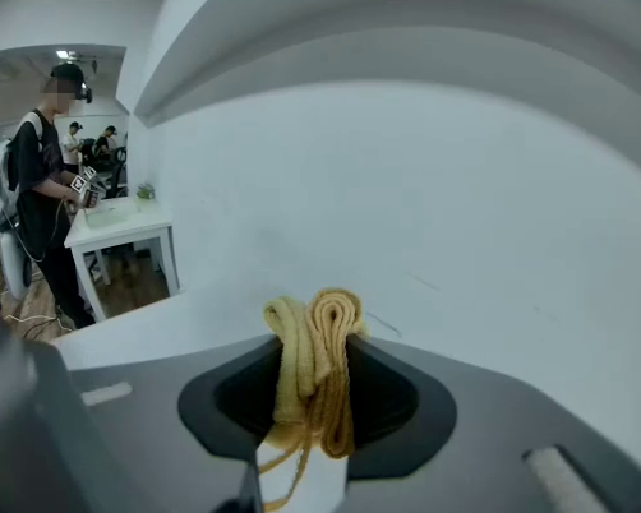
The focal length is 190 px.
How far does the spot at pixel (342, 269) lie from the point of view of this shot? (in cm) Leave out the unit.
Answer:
32
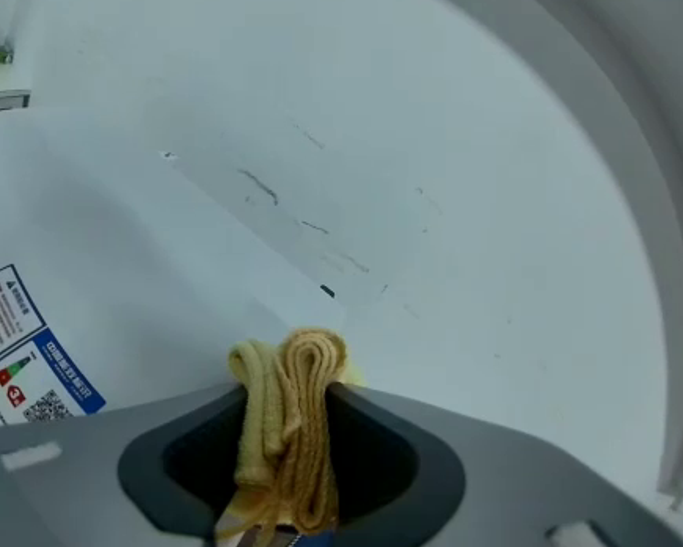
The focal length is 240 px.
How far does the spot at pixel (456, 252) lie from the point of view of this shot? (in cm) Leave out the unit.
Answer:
31
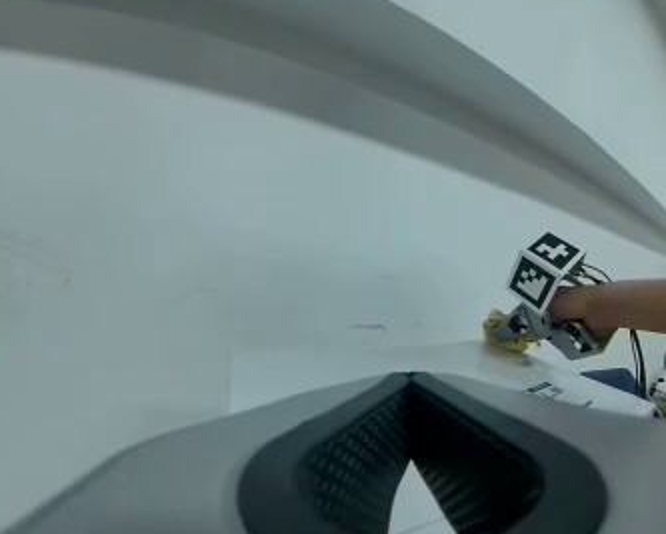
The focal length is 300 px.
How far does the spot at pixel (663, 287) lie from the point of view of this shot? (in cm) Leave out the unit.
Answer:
21
